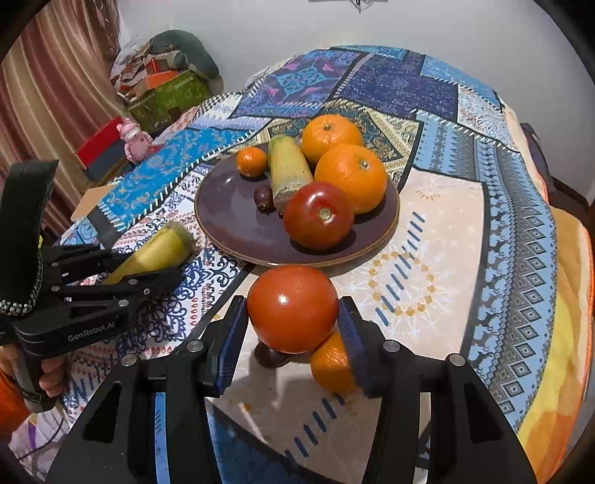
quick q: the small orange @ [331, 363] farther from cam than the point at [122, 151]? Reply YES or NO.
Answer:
NO
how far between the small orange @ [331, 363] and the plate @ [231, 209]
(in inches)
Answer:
6.5 in
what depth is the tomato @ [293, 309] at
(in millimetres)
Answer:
102 mm
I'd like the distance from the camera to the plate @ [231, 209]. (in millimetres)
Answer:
213 mm
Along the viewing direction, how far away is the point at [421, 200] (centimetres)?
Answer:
18.8 cm
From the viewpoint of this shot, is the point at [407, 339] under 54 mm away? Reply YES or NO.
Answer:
NO
